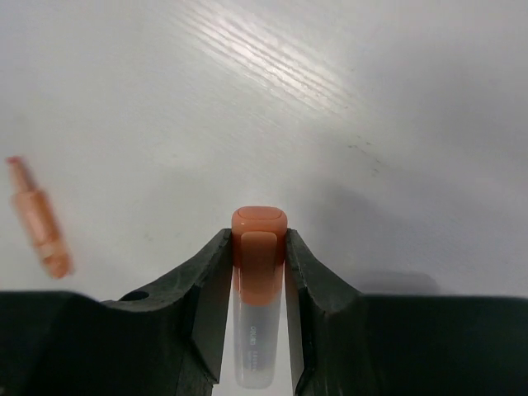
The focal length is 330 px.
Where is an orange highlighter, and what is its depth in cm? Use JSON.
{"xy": [30, 200], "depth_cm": 26.2}
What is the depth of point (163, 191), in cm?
23.1
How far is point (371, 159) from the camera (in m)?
0.192
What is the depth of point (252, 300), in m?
0.146
